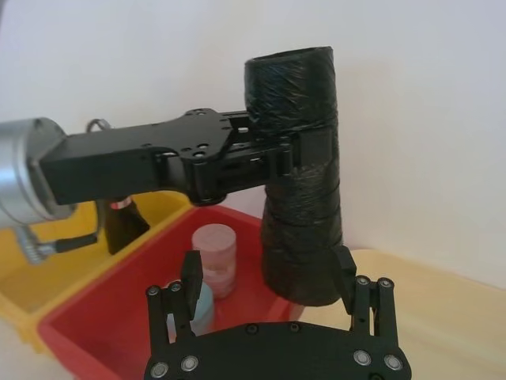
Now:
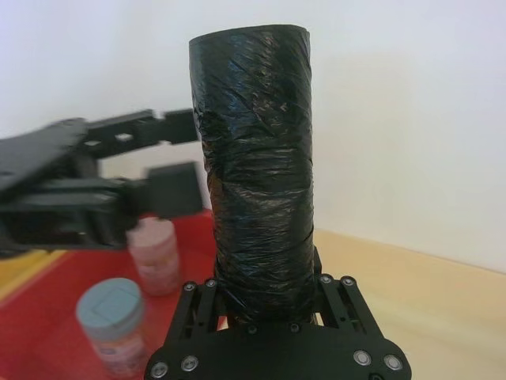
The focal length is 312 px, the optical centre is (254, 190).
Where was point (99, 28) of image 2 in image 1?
[183, 48]
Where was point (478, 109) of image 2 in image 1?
out of view
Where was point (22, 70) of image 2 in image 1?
[102, 79]
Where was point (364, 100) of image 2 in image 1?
[436, 132]
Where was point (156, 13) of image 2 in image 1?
[242, 39]
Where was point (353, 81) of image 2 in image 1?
[427, 115]
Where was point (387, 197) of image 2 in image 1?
[447, 224]
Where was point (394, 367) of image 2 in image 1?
on the gripper
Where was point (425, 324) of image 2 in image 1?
[475, 352]
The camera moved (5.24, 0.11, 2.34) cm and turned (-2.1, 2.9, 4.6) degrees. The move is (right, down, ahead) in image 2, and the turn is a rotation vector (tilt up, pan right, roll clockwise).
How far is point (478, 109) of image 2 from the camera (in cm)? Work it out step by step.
In image 1: out of view, so can't triangulate
Depth ≈ 23.2 cm
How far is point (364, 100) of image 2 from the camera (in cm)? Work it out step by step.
In image 1: (436, 132)
Lens distortion: small
Corrected for the turn = (436, 132) rotated by (2.1, -2.9, -4.6) degrees = (411, 108)
Shift in x = 411 − 364 = 47 px
Pixels from centre = 411 − 254 = 157 px
Depth = (focal length × move right − pixels from centre × move ahead) ÷ shift = (312 × 5.24 − 157 × 2.34) ÷ 47 = (1634.88 − 367.38) ÷ 47 = 1267.5 ÷ 47 = 27.0 cm
